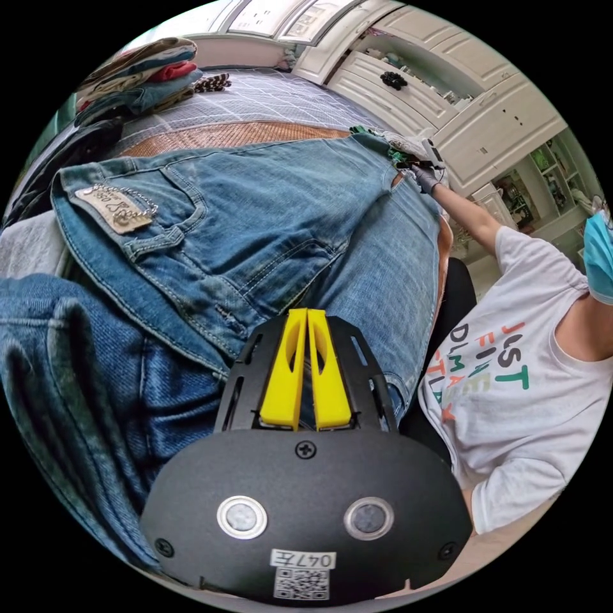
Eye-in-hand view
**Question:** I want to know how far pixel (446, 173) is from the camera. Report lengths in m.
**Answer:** 1.211 m

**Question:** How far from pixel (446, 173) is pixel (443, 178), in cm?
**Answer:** 14.4 cm

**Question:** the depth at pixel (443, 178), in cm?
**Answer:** 120.5 cm

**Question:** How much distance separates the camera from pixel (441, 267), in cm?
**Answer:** 66.6 cm

